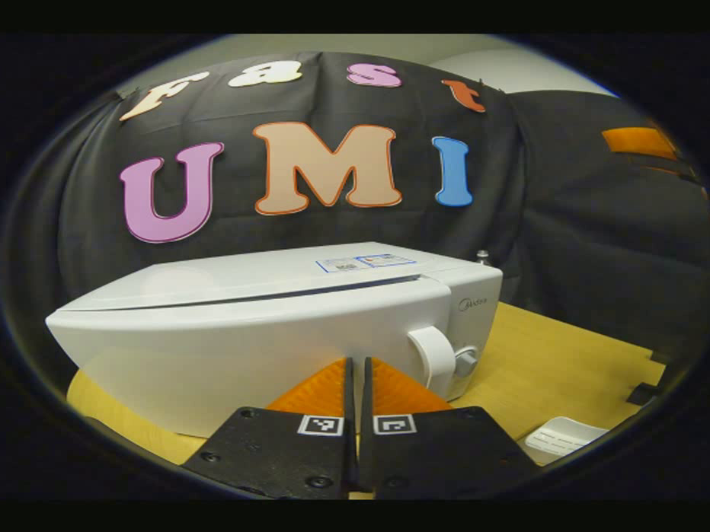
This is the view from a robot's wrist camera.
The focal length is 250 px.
Operator: Which lies at a shorter distance from the camera: the point at (x=286, y=310) or the point at (x=228, y=151)?
Robot: point at (x=286, y=310)
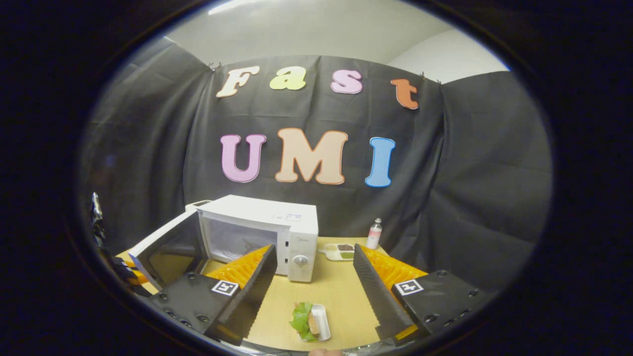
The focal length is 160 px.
Operator: Which lies at a shorter distance from the camera: the small bottle at (x=374, y=233) or the oven at (x=262, y=237)?
Robot: oven
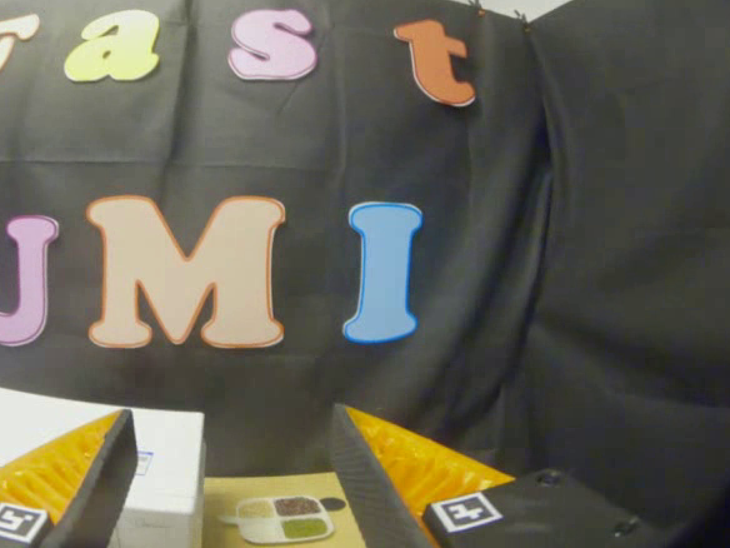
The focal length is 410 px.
Operator: Which lies at a shorter distance from the camera: the point at (x=164, y=267) or the point at (x=333, y=262)?
Robot: point at (x=164, y=267)
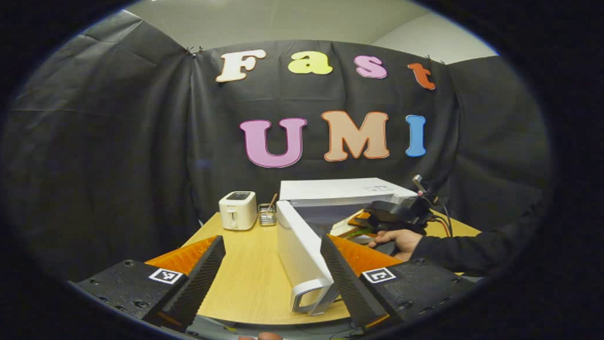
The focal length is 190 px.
Operator: Which lies at a shorter distance from the camera: the white toaster at (x=237, y=210) or the wooden table at (x=251, y=269)?
Robot: wooden table
